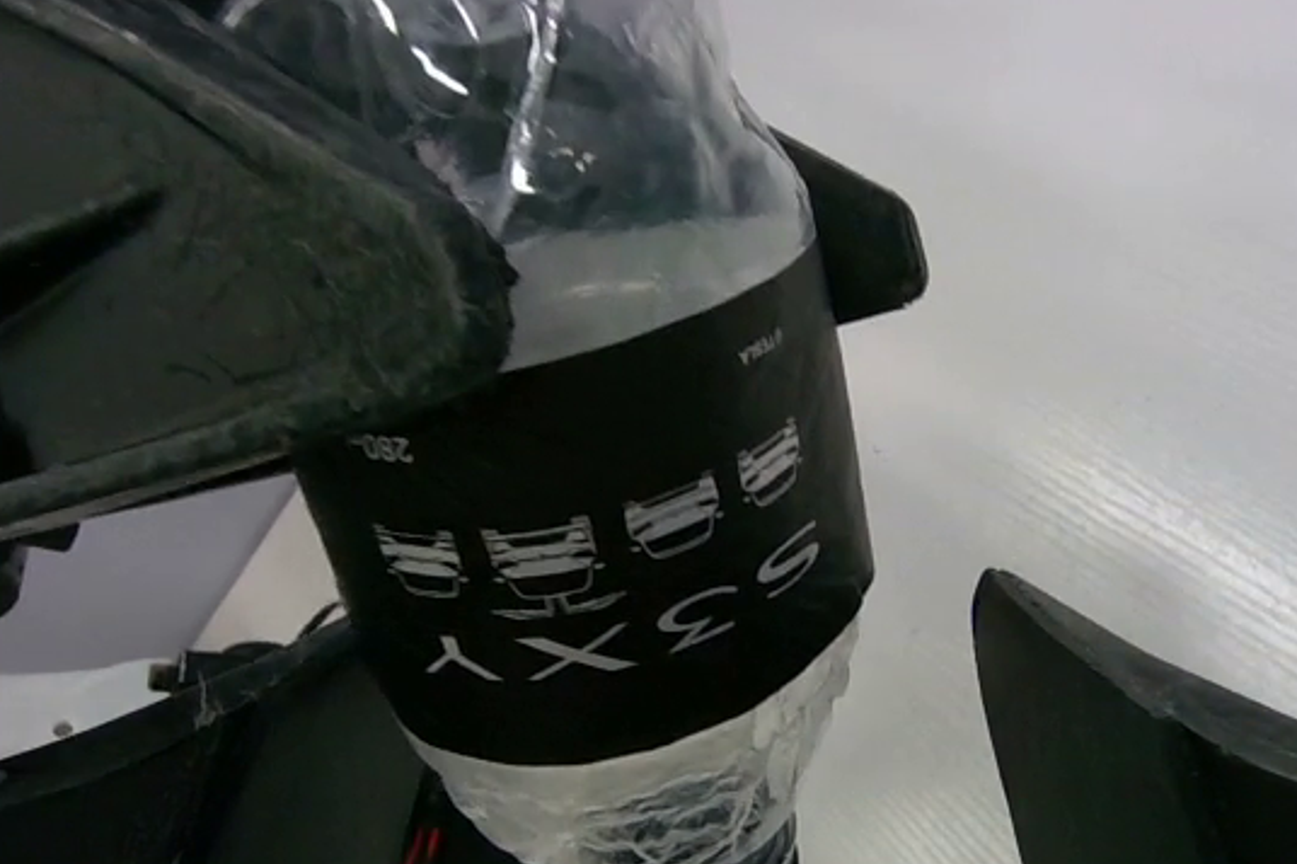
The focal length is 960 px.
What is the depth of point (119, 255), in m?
0.072
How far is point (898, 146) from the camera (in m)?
0.459
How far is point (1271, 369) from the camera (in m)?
0.322
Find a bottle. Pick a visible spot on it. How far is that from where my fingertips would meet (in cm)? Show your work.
Where the fingertips would meet: pixel (709, 600), depth ≈ 14.9 cm
Bottle: pixel (606, 560), depth ≈ 8.9 cm
Ahead = object depth − fingertip depth = 8.9 − 14.9 = -6.0 cm
Right of the fingertips ≈ -0.7 cm
Down from the fingertips ≈ -1.1 cm
Straight-line distance = √(ahead² + right² + down²) = √((-6.0)² + (-0.7)² + (-1.1)²) = 6.1 cm
